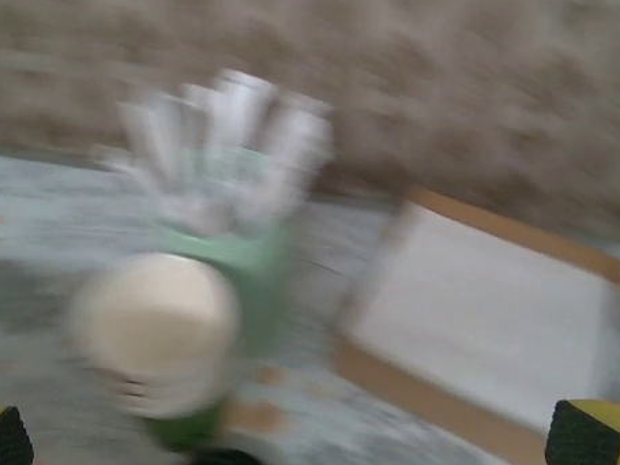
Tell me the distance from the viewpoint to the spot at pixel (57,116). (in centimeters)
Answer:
It's about 65.1 centimeters away.
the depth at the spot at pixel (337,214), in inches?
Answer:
That's 24.0 inches.
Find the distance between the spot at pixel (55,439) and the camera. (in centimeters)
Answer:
Depth: 41.7 centimeters.
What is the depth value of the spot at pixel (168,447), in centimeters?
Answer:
The spot at pixel (168,447) sits about 39.9 centimeters away.
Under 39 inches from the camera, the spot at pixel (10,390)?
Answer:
yes
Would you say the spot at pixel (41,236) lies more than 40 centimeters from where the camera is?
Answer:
yes
